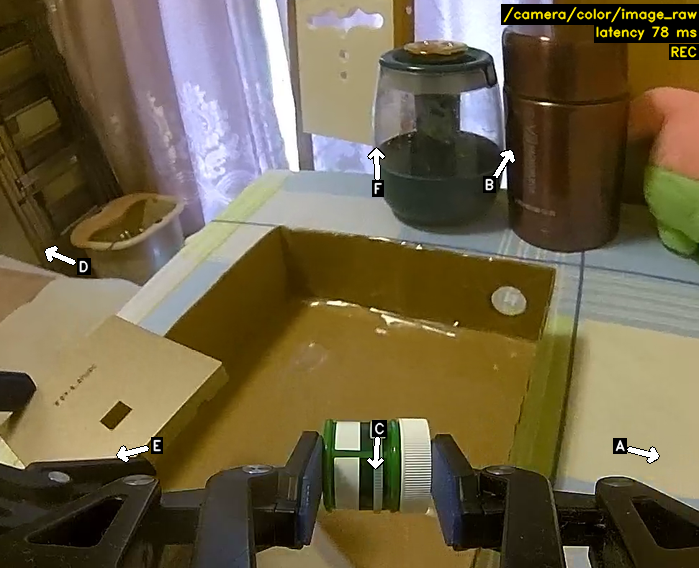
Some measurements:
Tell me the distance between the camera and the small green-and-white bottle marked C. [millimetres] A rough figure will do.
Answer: 129 mm
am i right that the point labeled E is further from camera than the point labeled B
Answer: no
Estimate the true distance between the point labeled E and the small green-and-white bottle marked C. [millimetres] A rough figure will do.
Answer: 107 mm
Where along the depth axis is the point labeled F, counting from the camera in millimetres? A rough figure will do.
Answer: 513 mm
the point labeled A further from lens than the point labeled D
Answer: no
